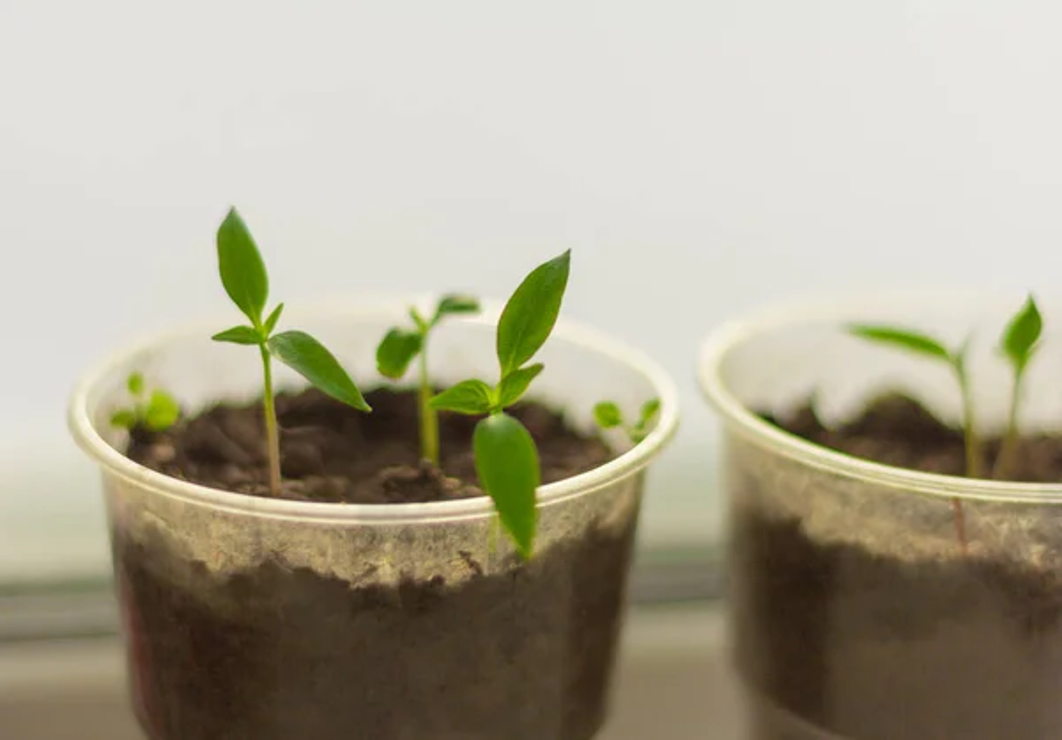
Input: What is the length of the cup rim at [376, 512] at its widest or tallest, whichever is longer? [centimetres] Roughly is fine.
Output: I'd say 9 cm.
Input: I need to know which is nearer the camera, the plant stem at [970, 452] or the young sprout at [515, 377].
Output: The young sprout, I think.
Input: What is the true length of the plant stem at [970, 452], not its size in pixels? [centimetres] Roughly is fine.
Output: My estimate is 3 cm.
